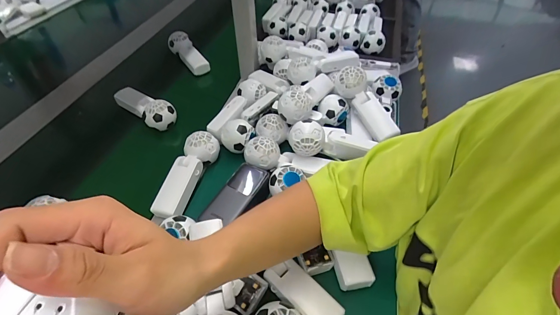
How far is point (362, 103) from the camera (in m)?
0.54
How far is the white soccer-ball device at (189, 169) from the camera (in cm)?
50.0
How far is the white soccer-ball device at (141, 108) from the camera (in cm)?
63.5
